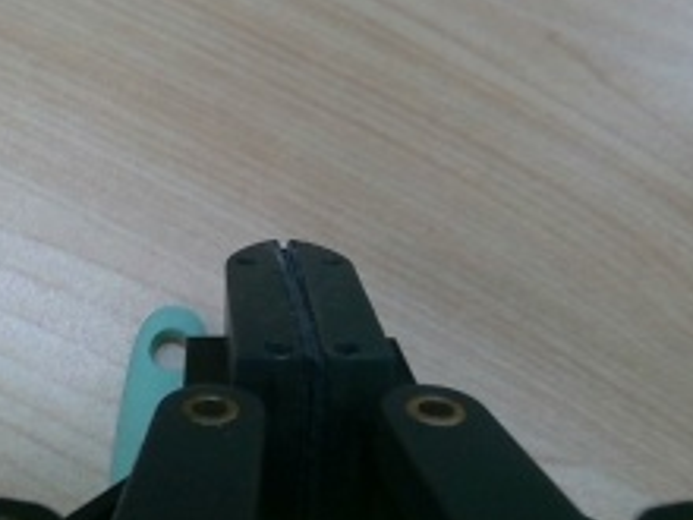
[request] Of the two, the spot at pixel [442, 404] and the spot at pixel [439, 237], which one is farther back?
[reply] The spot at pixel [439, 237] is further away.
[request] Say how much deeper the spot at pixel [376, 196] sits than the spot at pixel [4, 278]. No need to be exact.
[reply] 25 mm more distance.
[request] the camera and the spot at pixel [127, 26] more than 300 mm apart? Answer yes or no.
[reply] no
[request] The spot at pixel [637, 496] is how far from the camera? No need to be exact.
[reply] I'd estimate 142 mm.
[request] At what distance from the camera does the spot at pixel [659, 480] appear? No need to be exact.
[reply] Approximately 144 mm.
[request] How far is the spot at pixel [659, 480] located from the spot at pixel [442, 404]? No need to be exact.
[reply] 88 mm or so.
